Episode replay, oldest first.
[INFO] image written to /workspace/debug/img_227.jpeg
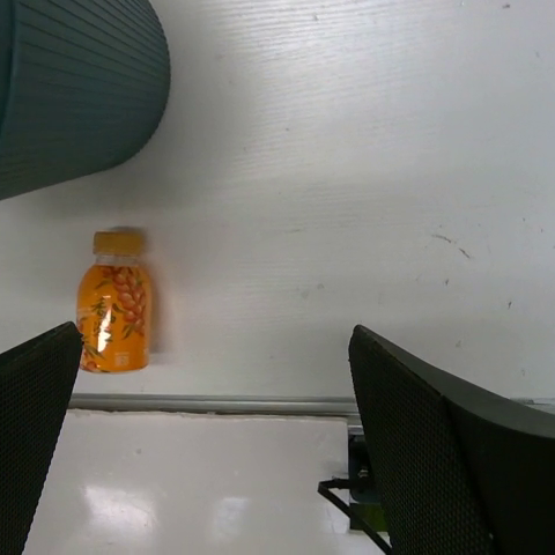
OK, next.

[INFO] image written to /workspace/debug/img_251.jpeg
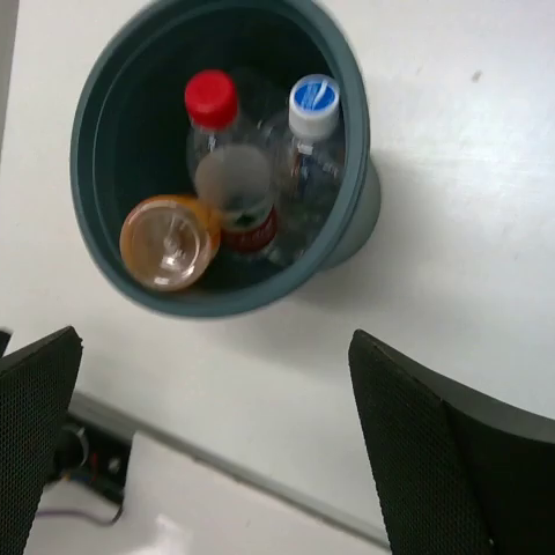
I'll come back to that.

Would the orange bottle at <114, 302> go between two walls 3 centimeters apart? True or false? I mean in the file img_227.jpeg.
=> False.
